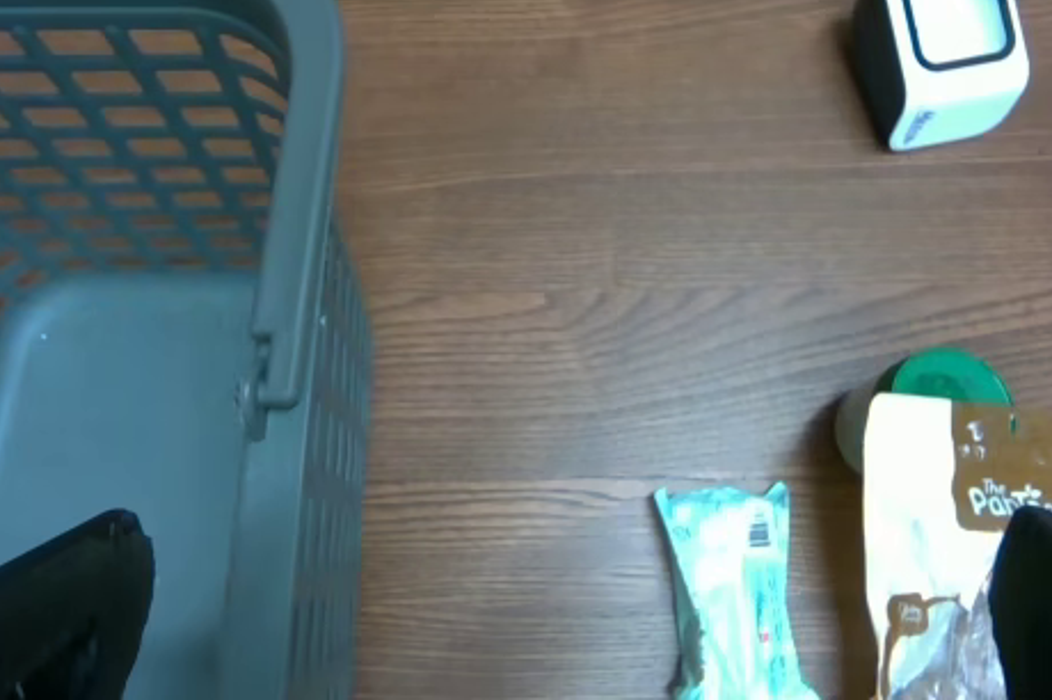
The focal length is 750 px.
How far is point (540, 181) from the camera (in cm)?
53.0
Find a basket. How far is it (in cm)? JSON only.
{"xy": [94, 335], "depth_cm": 45.7}
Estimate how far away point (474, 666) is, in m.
0.421
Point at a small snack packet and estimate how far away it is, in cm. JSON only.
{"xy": [723, 525], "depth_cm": 42.7}
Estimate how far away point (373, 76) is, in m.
0.562
